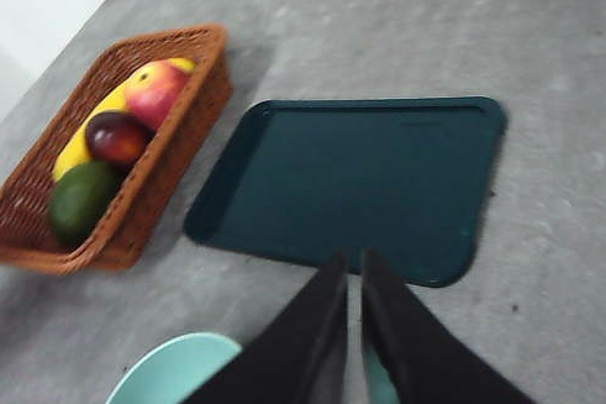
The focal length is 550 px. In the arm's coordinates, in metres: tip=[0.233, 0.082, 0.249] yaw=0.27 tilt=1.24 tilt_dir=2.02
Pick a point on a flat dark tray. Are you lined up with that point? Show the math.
Flat dark tray: at (354, 187)
Going straight down, the gripper lands: below the image
Error right in the image ~ -0.101 m
Error up in the image ~ 0.230 m
Image right, in the arm's axes = (cos(yaw), sin(yaw)) = (cos(0.27), sin(0.27)) = (0.964, 0.267)
Image up, in the arm's axes = (-sin(yaw), cos(yaw)) = (-0.267, 0.964)
Move = error right * image right + error up * image up = -0.101 * (0.964, 0.267) + 0.230 * (-0.267, 0.964) = (-0.159, 0.195) m
Goal = tip + move = (0.233, 0.082) + (-0.159, 0.195) = (0.074, 0.277) m
Distance to move = sqrt((-0.159)**2 + 0.195**2) = 0.252 m
Lined up (within 0.02 m)? 0.252 >= 0.02, so no
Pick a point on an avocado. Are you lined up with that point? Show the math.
Avocado: at (80, 200)
Going straight down, the gripper lands: below the image
Error right in the image ~ -0.338 m
Error up in the image ~ 0.250 m
Image right, in the arm's axes = (cos(yaw), sin(yaw)) = (cos(0.27), sin(0.27)) = (0.964, 0.267)
Image up, in the arm's axes = (-sin(yaw), cos(yaw)) = (-0.267, 0.964)
Move = error right * image right + error up * image up = -0.338 * (0.964, 0.267) + 0.250 * (-0.267, 0.964) = (-0.393, 0.151) m
Goal = tip + move = (0.233, 0.082) + (-0.393, 0.151) = (-0.160, 0.233) m
Distance to move = sqrt((-0.393)**2 + 0.151**2) = 0.421 m
Lined up (within 0.02 m)? 0.421 >= 0.02, so no
